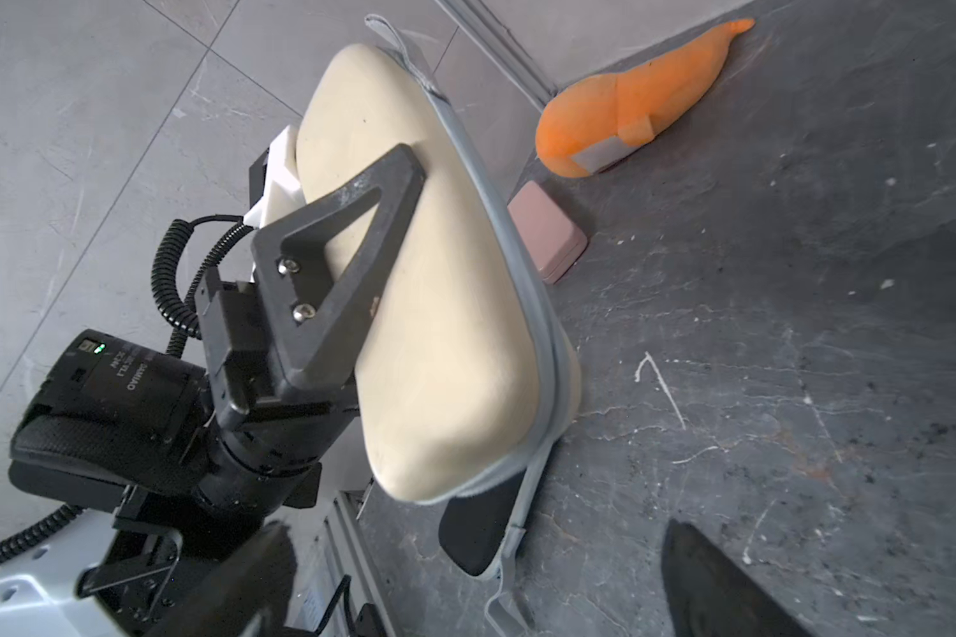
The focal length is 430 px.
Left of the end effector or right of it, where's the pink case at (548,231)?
right
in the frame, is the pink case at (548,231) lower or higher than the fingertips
higher
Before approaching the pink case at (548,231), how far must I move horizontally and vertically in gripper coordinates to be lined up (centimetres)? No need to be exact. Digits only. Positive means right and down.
[7, 7]
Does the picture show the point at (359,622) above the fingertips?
no
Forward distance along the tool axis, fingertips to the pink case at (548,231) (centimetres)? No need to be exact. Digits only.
42
